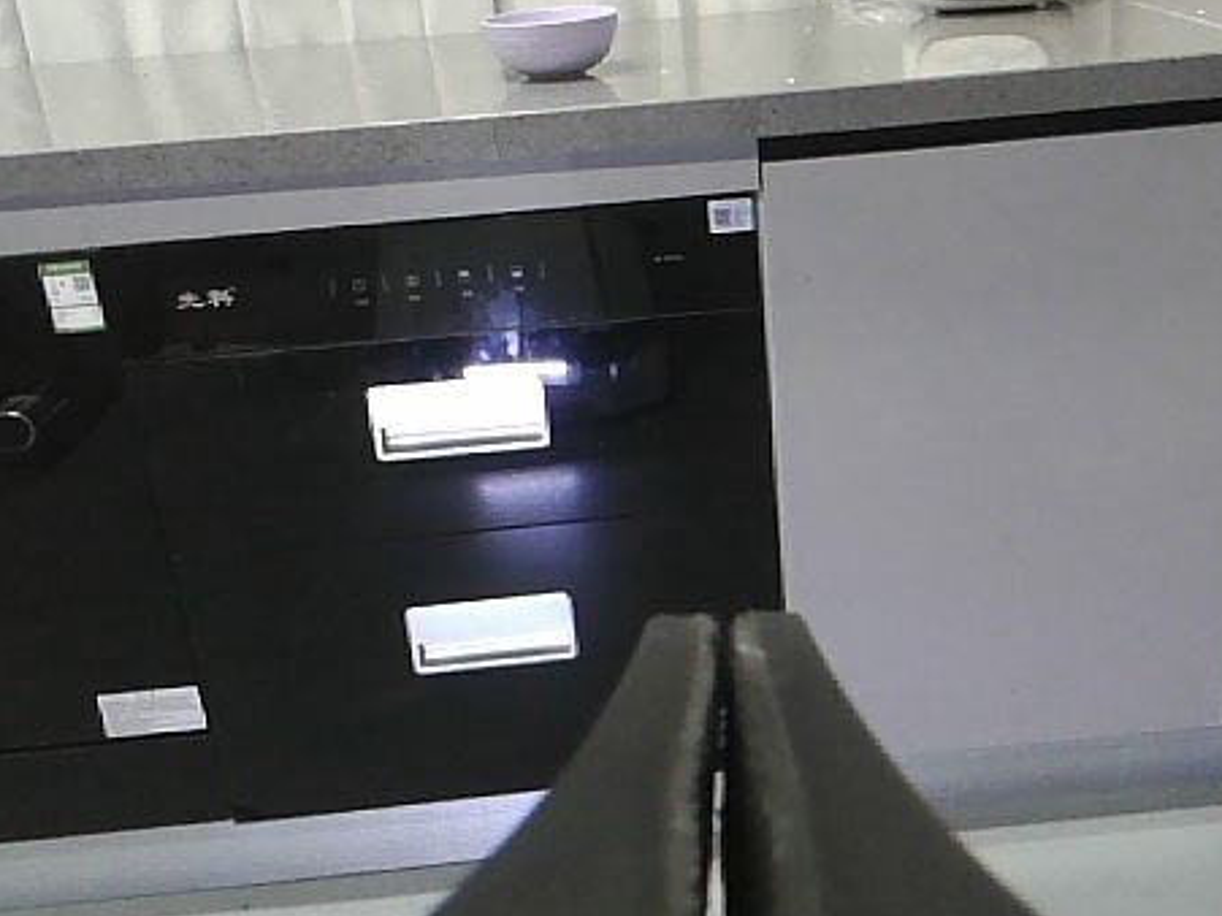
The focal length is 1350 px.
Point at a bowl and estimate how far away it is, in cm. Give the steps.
Pixel: (540, 42)
Endpoints: (489, 42), (611, 42)
Span in pixels = 611 - 489 = 122 px
True span ≈ 11.5 cm
Depth = focal length · true span / span in pixels = 1350 · 11.5 / 122 = 127.3 cm
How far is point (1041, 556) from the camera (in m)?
1.353
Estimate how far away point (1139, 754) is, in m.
1.465
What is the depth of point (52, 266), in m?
1.189
